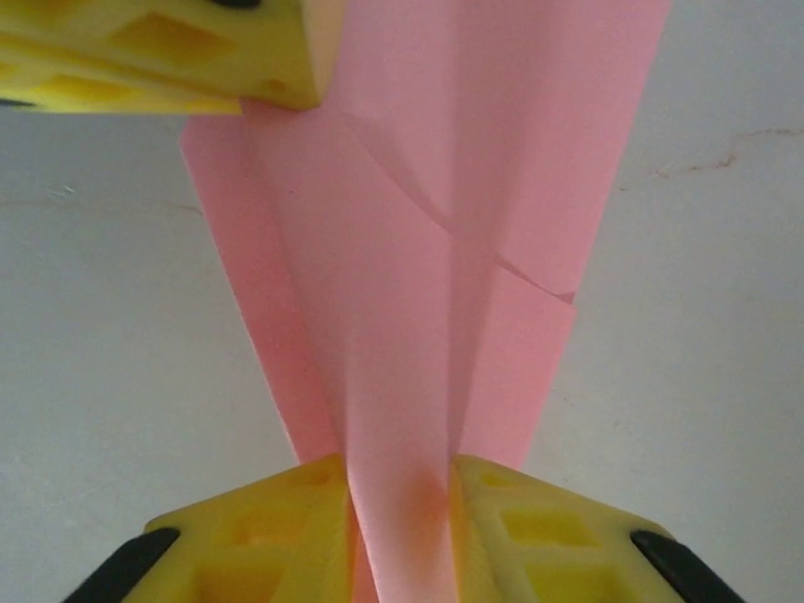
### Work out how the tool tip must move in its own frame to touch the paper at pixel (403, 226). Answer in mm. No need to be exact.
Left 1 millimetre / up 38 millimetres / forward 36 millimetres

